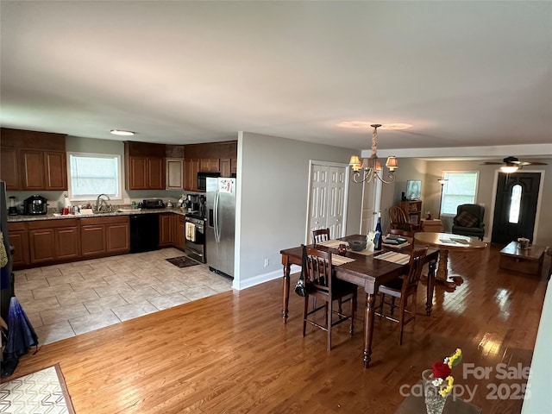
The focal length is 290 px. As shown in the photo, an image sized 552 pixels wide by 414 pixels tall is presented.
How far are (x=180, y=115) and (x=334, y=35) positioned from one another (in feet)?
7.62

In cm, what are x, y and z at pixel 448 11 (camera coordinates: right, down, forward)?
(62, -70, 104)

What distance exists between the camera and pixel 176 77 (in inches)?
75.6

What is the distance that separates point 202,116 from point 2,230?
2.20m

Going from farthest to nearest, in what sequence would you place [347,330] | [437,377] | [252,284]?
1. [252,284]
2. [347,330]
3. [437,377]

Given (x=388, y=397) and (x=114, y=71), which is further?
(x=388, y=397)

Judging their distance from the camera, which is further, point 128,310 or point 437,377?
point 128,310

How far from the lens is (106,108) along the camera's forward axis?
2.92 meters

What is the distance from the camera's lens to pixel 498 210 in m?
8.12

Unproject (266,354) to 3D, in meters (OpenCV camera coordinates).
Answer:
(-0.10, 1.47, 2.90)

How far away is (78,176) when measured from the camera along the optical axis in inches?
233

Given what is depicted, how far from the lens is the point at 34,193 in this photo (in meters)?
5.41

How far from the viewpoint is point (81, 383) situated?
2443 millimetres

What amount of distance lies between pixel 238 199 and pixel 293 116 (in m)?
1.74

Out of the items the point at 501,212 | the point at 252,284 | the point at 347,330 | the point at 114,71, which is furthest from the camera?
the point at 501,212

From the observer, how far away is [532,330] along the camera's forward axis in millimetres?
3457

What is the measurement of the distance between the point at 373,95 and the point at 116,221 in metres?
5.54

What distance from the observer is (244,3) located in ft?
3.49

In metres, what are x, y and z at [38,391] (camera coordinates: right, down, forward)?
(-1.92, 1.49, 2.34)

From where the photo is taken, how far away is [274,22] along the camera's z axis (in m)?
1.19

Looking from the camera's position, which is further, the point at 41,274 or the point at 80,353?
the point at 41,274

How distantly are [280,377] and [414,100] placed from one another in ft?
8.49

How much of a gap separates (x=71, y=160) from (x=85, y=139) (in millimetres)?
518
